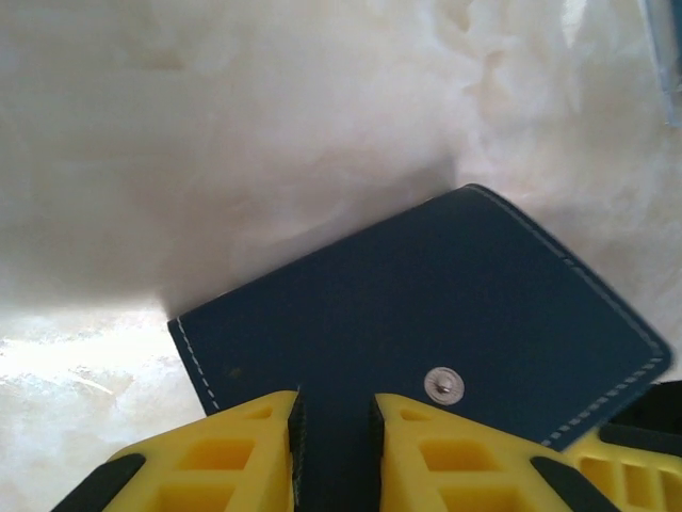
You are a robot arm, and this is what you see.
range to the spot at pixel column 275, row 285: 11.7 centimetres
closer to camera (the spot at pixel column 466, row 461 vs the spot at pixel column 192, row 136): the spot at pixel column 466, row 461
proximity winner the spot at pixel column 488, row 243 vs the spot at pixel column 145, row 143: the spot at pixel column 145, row 143
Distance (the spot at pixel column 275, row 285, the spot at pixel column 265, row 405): 4.1 centimetres
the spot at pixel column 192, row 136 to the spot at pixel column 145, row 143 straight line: 1.1 centimetres
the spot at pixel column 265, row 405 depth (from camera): 8.2 centimetres
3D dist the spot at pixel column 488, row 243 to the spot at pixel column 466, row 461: 6.6 centimetres
